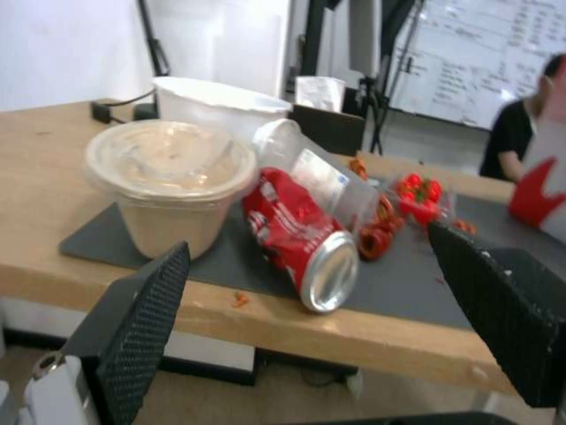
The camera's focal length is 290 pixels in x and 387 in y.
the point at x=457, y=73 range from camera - 2520 mm
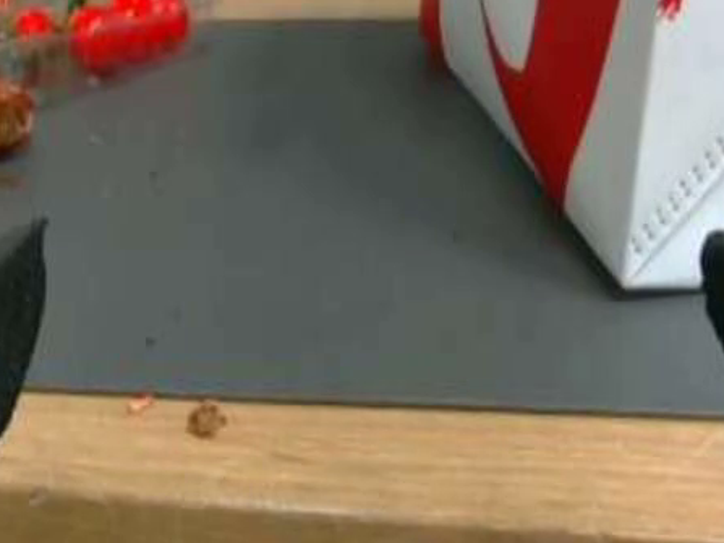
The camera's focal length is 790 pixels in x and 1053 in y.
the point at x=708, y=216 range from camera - 249 mm
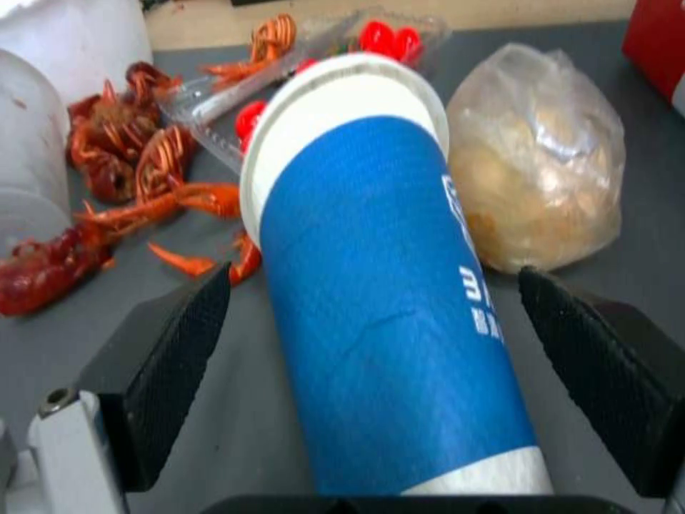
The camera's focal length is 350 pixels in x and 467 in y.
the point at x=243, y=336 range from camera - 175 mm
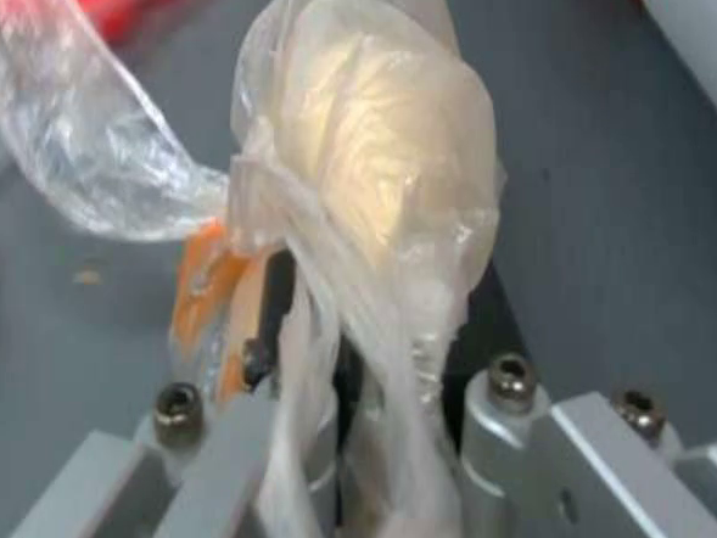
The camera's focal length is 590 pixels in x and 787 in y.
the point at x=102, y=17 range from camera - 215 mm
